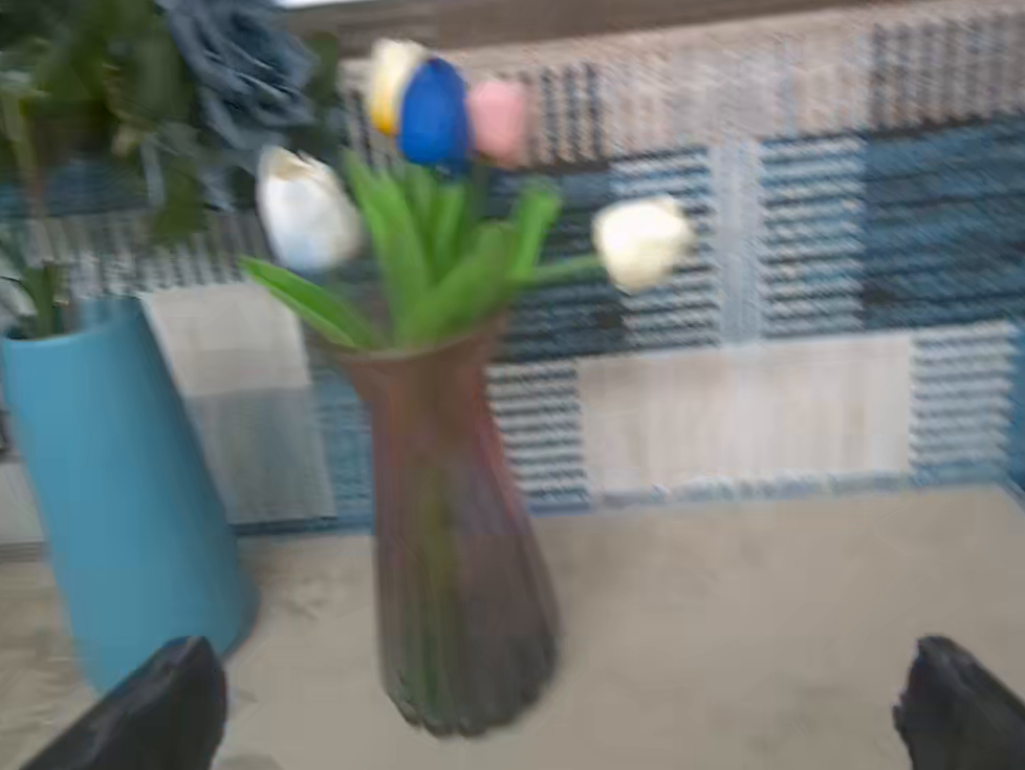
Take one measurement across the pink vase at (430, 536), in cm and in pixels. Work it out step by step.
Actual span ≈ 7.8 cm
Edge pixels: (377, 547), (528, 518)
Span in pixels = sqrt((528 - 377)^2 + (547 - 518)^2) = 154 px
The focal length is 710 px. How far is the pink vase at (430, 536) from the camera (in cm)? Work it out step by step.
Distance from the camera = focal length * actual span / span in pixels = 710 * 7.8 / 154 = 36.0 cm
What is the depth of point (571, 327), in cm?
54.2
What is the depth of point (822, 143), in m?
0.491
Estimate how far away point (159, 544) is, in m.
0.406
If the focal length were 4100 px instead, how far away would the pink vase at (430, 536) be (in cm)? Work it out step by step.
Distance from the camera = focal length * actual span / span in pixels = 4100 * 7.8 / 154 = 207.7 cm
